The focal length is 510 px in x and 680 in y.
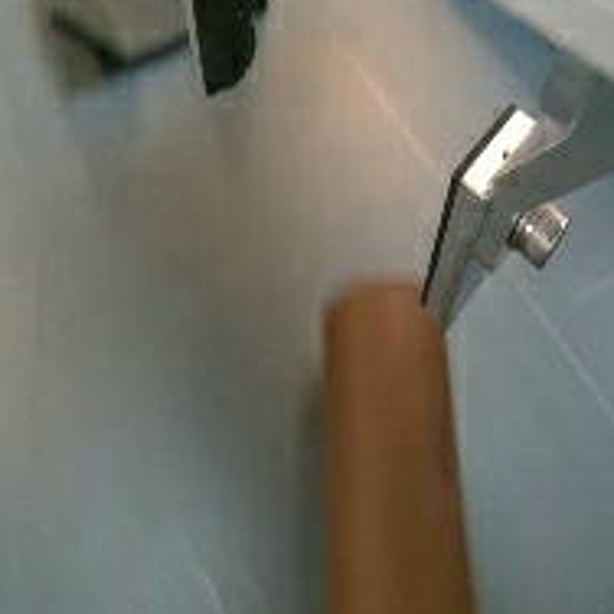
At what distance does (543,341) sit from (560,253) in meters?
0.035

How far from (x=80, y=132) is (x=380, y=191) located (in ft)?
0.454

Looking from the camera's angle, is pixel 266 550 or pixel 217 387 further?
pixel 217 387

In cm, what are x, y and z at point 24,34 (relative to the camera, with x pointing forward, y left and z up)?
(25.3, 14.6, 10.6)

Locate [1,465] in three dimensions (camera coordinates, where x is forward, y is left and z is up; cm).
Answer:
(17.0, 10.2, -4.0)

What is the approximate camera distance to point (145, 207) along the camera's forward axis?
21.3 centimetres

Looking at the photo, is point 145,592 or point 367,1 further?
point 367,1

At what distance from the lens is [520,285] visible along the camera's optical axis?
0.206 metres

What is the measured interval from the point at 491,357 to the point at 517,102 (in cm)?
11.0

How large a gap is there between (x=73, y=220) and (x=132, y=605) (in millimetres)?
118

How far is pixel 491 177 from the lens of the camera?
107 millimetres

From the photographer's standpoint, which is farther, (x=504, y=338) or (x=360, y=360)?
(x=504, y=338)

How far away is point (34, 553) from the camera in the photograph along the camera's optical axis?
0.526 feet

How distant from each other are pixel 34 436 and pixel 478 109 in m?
0.217

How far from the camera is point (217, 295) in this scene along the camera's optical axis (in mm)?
198

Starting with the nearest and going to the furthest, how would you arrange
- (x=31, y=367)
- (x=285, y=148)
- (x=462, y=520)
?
(x=462, y=520) → (x=31, y=367) → (x=285, y=148)

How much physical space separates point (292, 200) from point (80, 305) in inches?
3.57

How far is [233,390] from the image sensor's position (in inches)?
7.24

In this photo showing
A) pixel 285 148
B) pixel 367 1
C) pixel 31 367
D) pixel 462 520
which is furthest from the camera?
pixel 367 1

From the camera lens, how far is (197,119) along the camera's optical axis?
0.234m

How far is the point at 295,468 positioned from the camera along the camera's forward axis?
174 millimetres

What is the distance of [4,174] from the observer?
21.8 cm

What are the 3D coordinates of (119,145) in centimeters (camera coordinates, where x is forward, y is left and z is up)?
(22.7, 8.5, 5.5)
